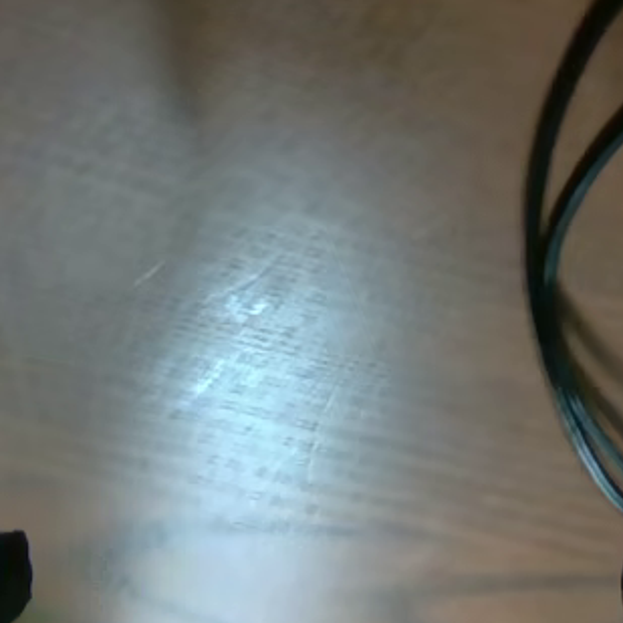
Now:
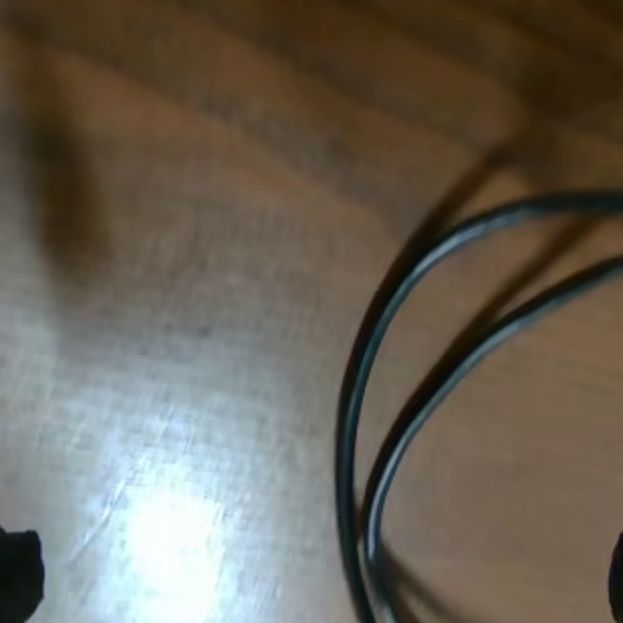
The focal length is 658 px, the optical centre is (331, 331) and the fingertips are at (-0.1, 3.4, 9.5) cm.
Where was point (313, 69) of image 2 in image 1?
out of view
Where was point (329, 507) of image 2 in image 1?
[516, 232]
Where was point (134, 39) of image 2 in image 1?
out of view
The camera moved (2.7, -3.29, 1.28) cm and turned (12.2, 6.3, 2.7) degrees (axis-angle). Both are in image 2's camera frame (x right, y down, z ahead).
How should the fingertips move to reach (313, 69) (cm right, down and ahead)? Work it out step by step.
Same point in image 1: out of view, so can't triangulate
Depth ~ 12.3 cm
Right of the camera = (x - centre x) * depth / focal length = (313 - 331) * 12.3 / 658 = -0.3 cm
Down from the camera = (y - centre y) * depth / focal length = (69 - 331) * 12.3 / 658 = -4.9 cm
From the fingertips = (right, down, depth) - fingertips = (-0.3, -4.9, 12.3) - (-0.1, 3.4, 9.5) = (-0.2, -8.3, 2.8) cm
Between the fingers? no
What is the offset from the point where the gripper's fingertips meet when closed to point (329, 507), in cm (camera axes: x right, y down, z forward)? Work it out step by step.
Same point in image 1: (516, 232)
Lens distortion: small
Corrected for the turn = (516, 232) rotated by (-12.2, -6.3, -2.7) degrees = (437, 367)
Parallax in y = 367 - 507 = -140 px
Pixels from centre = 367 - 331 = 36 px
Depth = (focal length * move down - pixels from centre * move ahead) / parallax = (658 * (-3.29) - 36 * 1.28) / (-140) = (-2164.82 - 46.08) / (-140) = -2210.9 / (-140) = 15.8 cm
Right of the camera = (x - centre x) * depth / focal length = (329 - 331) * 15.8 / 658 = 0.0 cm
Down from the camera = (y - centre y) * depth / focal length = (507 - 331) * 15.8 / 658 = 4.2 cm
From the fingertips = (right, down, depth) - fingertips = (0.0, 4.2, 15.8) - (-0.1, 3.4, 9.5) = (0.1, 0.8, 6.3) cm
Between the fingers? no
